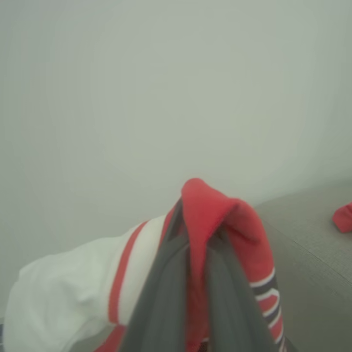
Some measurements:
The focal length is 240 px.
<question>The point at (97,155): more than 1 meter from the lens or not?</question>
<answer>Nope</answer>
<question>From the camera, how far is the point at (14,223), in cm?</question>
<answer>Estimated at 59 centimeters.</answer>
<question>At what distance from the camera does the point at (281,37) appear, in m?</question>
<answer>Maybe 0.64 meters.</answer>
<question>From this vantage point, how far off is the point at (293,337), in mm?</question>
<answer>490 millimeters, roughly.</answer>
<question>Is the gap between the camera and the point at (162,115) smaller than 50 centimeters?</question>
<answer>Nope</answer>
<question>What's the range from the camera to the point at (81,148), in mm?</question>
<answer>Somewhere near 583 millimeters.</answer>
